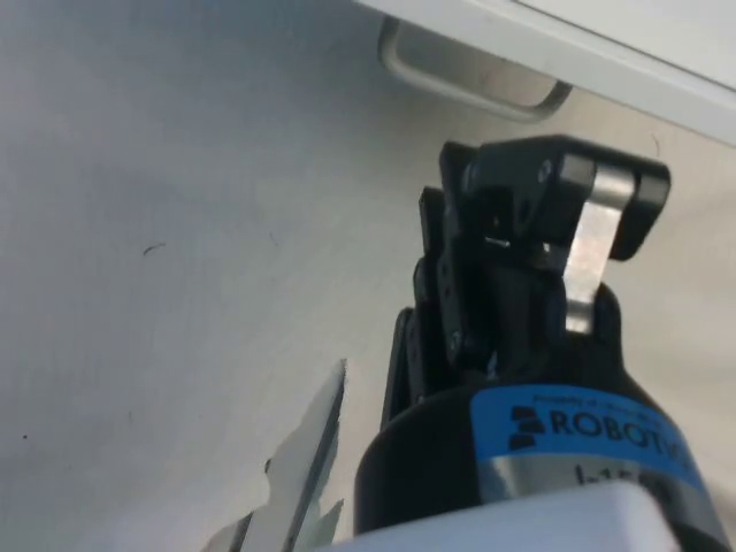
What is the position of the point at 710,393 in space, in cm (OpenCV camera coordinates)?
(26.3, 8.2, 54.7)

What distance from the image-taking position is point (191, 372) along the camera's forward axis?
1.642 feet

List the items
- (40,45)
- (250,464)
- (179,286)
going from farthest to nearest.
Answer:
(250,464) → (179,286) → (40,45)

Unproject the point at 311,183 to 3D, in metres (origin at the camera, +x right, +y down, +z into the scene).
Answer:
(-0.039, -0.070, 0.466)

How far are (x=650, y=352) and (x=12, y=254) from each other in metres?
0.456

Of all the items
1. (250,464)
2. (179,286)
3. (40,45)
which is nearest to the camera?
(40,45)

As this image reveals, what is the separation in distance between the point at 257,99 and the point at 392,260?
0.460 ft

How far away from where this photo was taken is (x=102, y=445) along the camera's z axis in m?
0.512

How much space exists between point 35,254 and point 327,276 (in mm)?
192

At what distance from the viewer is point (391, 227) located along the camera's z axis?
0.481 meters

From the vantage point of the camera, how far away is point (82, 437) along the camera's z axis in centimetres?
50.8

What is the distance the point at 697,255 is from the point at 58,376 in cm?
46.3

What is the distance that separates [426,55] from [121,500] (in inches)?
15.25

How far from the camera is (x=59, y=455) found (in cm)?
51.1

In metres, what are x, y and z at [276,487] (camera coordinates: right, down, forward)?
(-0.071, 0.152, 0.536)

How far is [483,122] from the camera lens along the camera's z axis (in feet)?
1.525

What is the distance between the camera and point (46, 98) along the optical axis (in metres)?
0.433

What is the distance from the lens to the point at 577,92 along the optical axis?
1.522 feet

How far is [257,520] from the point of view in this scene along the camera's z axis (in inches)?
21.42

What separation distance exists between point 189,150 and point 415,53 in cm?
15.8

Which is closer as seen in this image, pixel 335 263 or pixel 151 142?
pixel 151 142

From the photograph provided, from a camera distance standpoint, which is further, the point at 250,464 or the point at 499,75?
the point at 250,464
